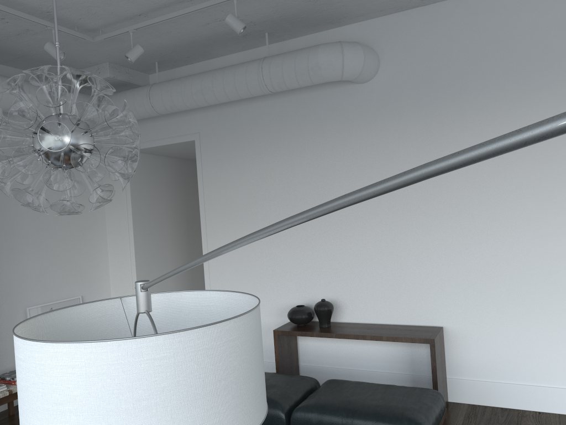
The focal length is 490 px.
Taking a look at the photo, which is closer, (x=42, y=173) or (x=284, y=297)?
(x=42, y=173)

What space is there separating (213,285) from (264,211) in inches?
38.5

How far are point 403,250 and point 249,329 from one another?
11.4 feet

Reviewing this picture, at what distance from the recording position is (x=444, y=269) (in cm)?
398

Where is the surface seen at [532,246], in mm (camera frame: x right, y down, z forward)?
(1874, 256, 3688)

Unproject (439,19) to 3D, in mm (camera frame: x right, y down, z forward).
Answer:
(1258, -1551, 3936)

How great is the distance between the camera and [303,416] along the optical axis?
2.94 metres

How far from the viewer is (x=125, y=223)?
5567 mm

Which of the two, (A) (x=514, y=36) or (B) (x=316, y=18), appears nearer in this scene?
(A) (x=514, y=36)

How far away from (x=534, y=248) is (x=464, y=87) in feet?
4.43

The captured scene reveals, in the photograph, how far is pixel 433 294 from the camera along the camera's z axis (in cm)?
403

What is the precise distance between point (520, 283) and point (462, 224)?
61 centimetres

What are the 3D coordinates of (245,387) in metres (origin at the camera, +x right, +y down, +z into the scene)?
(-0.06, 0.29, 0.81)

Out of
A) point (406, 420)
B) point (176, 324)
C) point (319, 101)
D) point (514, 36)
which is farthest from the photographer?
point (319, 101)

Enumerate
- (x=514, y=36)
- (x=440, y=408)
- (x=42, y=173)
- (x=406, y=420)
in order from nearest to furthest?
(x=42, y=173) < (x=406, y=420) < (x=440, y=408) < (x=514, y=36)

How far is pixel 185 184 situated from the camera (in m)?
6.41

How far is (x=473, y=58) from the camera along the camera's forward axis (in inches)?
151

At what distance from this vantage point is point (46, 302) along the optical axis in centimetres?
495

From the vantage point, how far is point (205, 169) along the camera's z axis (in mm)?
5032

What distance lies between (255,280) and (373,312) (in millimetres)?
1212

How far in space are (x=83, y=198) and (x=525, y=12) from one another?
15.1 ft

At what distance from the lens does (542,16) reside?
3.61 meters
